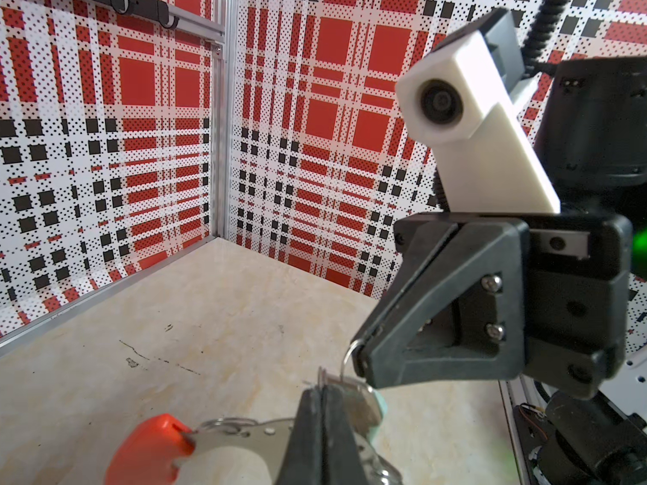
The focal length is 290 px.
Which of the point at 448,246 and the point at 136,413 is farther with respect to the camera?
the point at 136,413

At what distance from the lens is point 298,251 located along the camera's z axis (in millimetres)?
789

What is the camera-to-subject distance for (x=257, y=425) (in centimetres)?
11.8

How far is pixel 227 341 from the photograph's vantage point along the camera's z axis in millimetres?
492

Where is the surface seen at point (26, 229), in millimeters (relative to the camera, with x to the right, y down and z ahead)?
(-459, -18, 441)

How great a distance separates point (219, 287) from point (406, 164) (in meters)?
0.466

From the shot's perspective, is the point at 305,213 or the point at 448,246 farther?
the point at 305,213

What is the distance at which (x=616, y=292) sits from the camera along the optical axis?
0.110m

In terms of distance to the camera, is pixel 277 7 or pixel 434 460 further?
pixel 277 7

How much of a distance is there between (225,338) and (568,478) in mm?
490

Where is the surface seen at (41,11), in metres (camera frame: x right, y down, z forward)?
(-0.365, -0.279, 0.368)

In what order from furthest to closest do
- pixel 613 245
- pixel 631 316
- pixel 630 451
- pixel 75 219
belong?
pixel 631 316 → pixel 75 219 → pixel 630 451 → pixel 613 245

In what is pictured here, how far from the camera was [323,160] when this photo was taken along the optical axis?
67.5 cm

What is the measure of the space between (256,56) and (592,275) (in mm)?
714

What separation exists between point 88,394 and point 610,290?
525mm

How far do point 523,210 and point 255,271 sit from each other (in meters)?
0.606

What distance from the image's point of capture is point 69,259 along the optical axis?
1.686 feet

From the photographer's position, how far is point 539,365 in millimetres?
130

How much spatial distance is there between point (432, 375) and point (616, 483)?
38.0 centimetres

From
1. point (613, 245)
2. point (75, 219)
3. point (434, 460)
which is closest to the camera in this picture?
point (613, 245)

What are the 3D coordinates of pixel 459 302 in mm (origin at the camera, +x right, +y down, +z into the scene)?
(65, 26, 138)

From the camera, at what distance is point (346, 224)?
71.2cm

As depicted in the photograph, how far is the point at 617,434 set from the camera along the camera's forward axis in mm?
305
